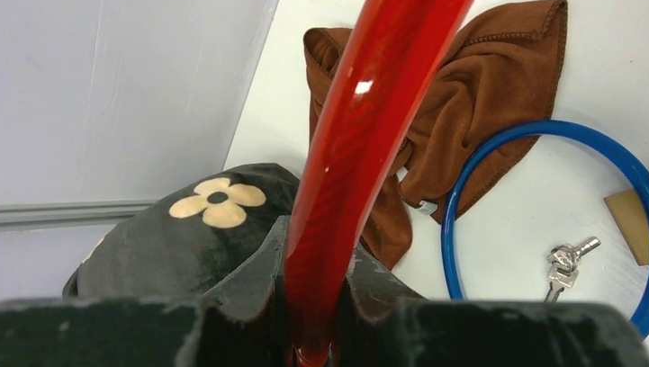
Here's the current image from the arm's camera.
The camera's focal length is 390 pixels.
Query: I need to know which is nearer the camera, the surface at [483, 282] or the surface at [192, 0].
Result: surface at [483, 282]
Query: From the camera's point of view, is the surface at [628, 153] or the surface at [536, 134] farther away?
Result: surface at [536, 134]
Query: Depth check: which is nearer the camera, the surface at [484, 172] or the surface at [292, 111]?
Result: surface at [484, 172]
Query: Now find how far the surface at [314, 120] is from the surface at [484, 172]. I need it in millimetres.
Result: 237
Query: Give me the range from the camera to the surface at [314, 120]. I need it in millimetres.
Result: 514
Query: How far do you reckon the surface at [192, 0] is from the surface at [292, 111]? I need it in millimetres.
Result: 224
